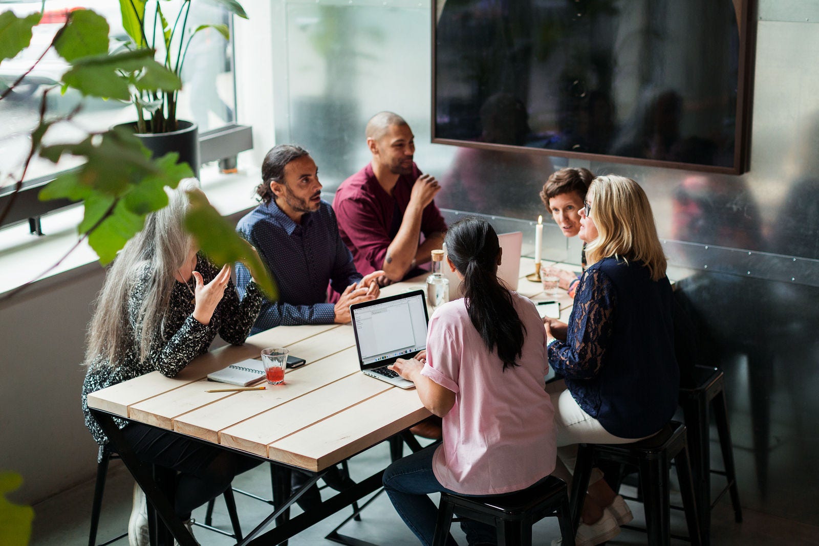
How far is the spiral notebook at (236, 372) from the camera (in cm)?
249.6
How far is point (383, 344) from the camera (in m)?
2.594
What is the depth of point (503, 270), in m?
3.186
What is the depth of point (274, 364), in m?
2.436
